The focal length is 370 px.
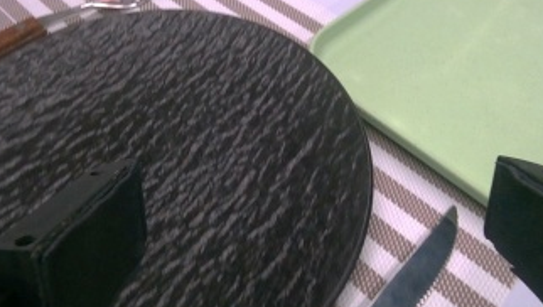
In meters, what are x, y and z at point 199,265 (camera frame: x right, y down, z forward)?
(-0.029, 0.045, 0.149)

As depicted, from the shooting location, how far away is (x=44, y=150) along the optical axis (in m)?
0.178

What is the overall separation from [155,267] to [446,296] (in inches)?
4.79

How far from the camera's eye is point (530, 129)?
20.0cm

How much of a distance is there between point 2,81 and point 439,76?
9.61 inches

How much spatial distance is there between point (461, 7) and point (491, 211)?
0.227 meters

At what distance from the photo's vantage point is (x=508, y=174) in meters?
0.080

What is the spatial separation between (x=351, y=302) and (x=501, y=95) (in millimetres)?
154

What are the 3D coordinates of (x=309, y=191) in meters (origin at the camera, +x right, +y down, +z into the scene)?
(0.017, 0.017, 0.164)

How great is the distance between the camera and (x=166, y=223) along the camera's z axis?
16.1 centimetres

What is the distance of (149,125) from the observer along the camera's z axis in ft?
0.626

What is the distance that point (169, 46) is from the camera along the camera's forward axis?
21.5cm

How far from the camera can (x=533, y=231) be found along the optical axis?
7.5cm

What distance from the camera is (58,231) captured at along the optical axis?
0.061 metres

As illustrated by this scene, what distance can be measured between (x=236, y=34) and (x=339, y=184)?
111 mm

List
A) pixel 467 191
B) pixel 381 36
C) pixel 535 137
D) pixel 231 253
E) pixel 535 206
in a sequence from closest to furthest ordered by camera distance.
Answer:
pixel 535 206 < pixel 231 253 < pixel 467 191 < pixel 535 137 < pixel 381 36

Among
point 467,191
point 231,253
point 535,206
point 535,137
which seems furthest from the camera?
point 535,137

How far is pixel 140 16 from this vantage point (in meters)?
0.221

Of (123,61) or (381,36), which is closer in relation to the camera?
(123,61)

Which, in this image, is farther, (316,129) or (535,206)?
(316,129)

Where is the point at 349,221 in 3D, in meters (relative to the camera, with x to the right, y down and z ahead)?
(0.032, 0.028, 0.150)

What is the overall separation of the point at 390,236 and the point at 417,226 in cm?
1.5

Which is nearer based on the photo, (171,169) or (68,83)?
(171,169)
